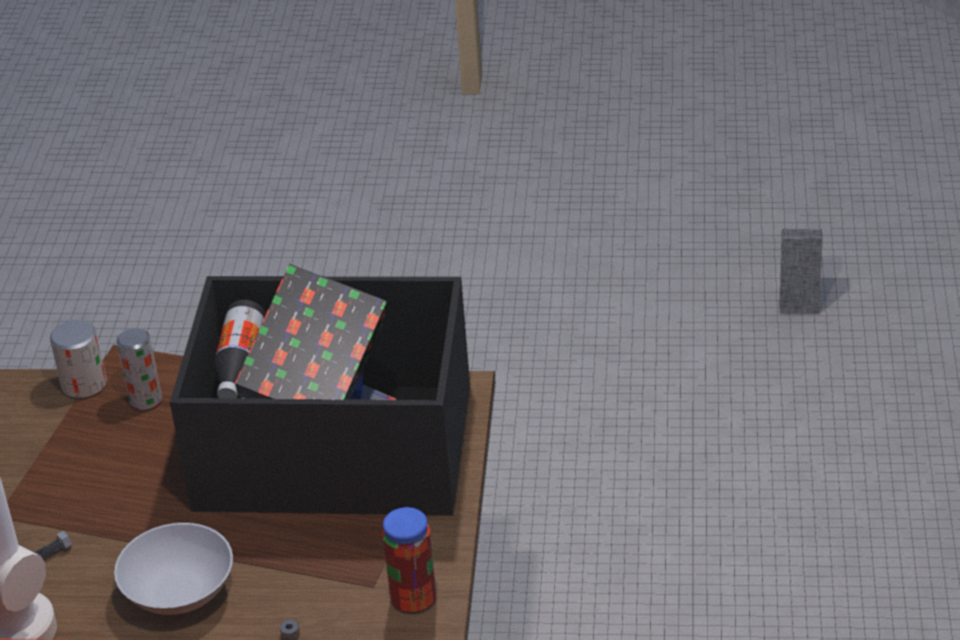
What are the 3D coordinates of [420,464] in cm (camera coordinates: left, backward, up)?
(8.7, -315.0, -21.2)

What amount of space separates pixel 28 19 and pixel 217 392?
281.6 centimetres

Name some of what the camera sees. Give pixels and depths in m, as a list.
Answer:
- can [78, 358]: 3.418 m
- jar [409, 559]: 2.990 m

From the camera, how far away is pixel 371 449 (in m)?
3.139

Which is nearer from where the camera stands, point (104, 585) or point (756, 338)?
point (104, 585)

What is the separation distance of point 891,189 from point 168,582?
2.481 m

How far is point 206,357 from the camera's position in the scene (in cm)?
329.9

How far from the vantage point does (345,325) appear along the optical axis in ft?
10.434

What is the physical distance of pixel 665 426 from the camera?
14.584ft

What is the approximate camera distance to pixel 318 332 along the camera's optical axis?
317.5 cm

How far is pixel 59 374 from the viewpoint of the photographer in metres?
3.457

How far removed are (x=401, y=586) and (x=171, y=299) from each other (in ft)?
6.534

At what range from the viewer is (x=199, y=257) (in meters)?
4.998

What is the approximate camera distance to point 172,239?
506.0 centimetres

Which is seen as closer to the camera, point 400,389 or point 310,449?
point 310,449

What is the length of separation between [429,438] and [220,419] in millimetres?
307

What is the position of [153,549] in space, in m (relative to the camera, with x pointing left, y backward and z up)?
(0.480, -3.152, -0.338)
